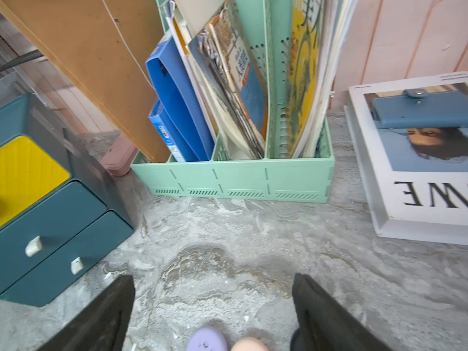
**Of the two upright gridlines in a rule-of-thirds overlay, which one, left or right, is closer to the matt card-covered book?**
Right

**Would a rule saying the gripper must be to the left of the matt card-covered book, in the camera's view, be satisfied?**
Yes

